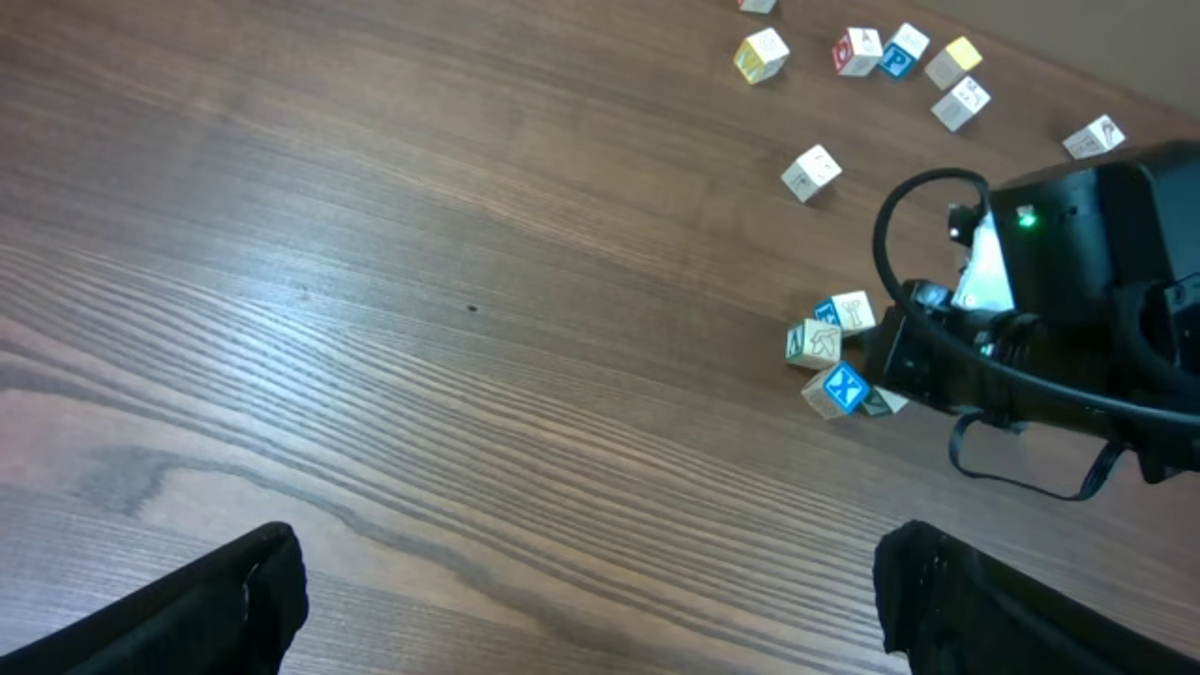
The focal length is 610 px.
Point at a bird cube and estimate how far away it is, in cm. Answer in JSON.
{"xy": [764, 53], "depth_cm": 52.2}
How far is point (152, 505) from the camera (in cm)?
37.3
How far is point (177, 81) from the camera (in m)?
0.449
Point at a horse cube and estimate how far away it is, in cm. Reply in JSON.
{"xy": [814, 338], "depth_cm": 45.5}
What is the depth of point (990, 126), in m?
0.586
